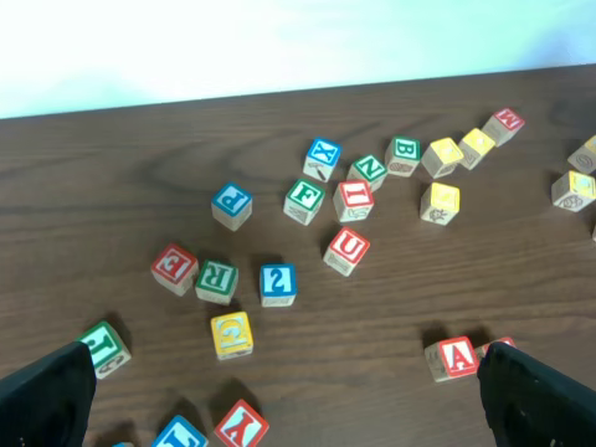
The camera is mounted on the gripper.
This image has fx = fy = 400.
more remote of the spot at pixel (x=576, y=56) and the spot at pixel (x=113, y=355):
the spot at pixel (x=576, y=56)
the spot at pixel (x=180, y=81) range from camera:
45.5 centimetres
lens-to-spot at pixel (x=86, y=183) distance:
40.9 centimetres
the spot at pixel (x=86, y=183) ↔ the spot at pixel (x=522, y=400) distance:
42.9 centimetres
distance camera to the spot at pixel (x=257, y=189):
43.2 centimetres
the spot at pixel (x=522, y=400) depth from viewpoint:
7.8 centimetres
